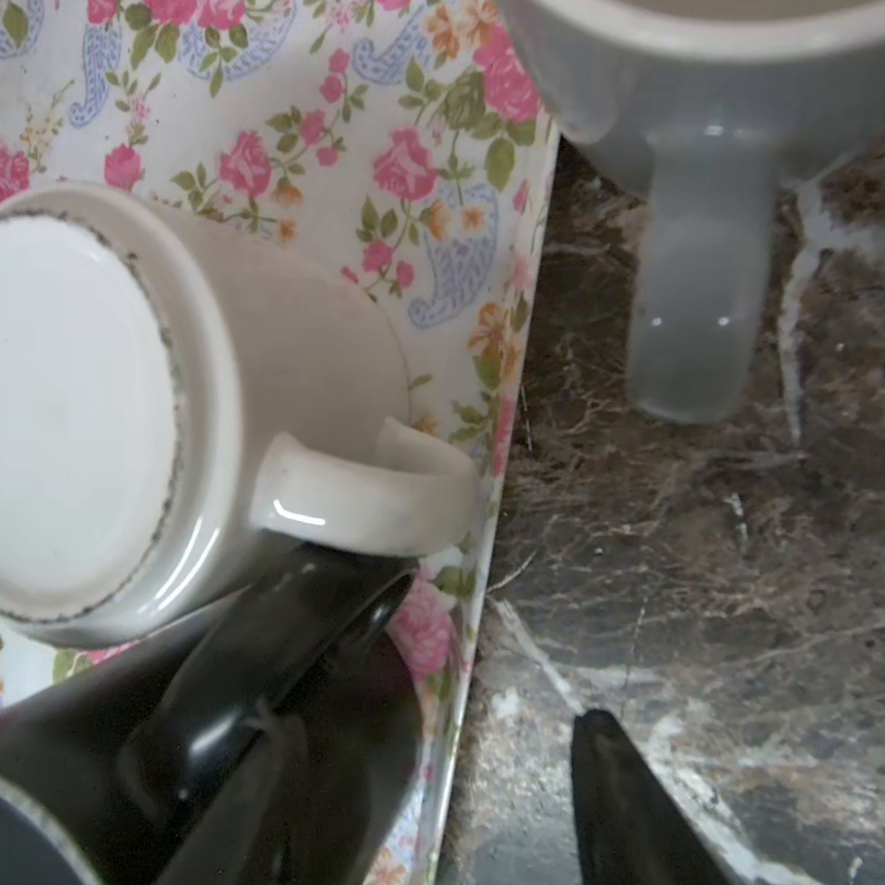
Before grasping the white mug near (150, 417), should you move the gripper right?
No
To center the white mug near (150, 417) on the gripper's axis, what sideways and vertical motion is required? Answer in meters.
The sideways and vertical offset from the gripper's axis to the white mug near (150, 417) is 0.048 meters to the left and 0.040 meters up.
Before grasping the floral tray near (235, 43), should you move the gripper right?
No
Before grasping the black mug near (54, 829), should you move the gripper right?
No
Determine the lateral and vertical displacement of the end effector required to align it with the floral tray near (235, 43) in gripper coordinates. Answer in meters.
It's 0.063 meters to the left and 0.095 meters up.
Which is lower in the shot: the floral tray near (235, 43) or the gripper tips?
In the shot, the gripper tips appear lower than the floral tray near (235, 43).
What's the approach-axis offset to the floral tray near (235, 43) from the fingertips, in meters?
Roughly 0.157 meters.
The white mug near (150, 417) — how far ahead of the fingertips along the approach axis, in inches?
1.1 inches more.
